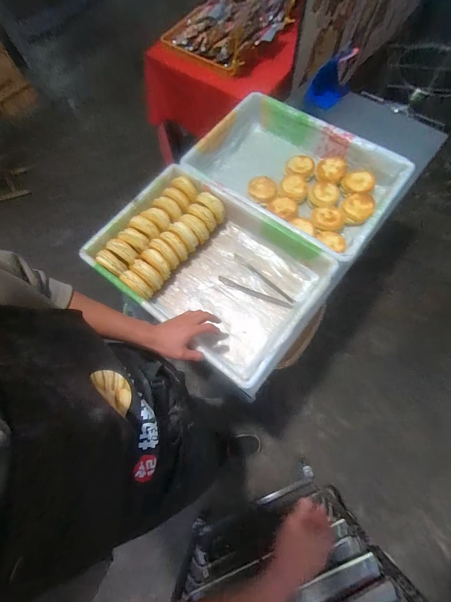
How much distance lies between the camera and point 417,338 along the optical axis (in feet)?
5.268

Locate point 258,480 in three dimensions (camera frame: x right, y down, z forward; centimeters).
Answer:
(16.2, 86.5, 128.7)

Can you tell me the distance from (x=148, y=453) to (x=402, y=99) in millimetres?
2259

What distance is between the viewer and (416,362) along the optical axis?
5.230 ft

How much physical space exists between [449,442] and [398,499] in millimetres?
408

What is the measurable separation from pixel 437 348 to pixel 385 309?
0.341 metres

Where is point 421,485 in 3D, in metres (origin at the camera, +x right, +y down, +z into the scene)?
(0.977, 0.921, 1.330)

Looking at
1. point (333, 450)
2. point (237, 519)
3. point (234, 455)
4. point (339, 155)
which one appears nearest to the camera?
point (339, 155)

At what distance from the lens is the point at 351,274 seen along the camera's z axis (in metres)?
2.042

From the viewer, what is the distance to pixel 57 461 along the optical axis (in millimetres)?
228

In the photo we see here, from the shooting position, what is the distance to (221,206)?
820mm

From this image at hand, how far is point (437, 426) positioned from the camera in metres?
1.446

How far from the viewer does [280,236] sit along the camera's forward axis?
0.778m

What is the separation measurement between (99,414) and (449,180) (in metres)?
2.611

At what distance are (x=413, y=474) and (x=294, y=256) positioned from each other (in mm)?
1390

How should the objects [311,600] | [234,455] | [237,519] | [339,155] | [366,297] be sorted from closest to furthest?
[311,600], [339,155], [237,519], [234,455], [366,297]

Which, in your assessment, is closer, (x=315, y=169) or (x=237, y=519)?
(x=315, y=169)

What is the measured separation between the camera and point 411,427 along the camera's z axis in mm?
1468

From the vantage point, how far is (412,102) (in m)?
1.629

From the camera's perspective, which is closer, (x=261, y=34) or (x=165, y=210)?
(x=165, y=210)

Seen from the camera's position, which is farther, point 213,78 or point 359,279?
point 359,279

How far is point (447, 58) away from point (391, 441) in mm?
2358

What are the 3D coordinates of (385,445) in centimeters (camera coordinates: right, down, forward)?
(88.0, 79.1, 146.2)
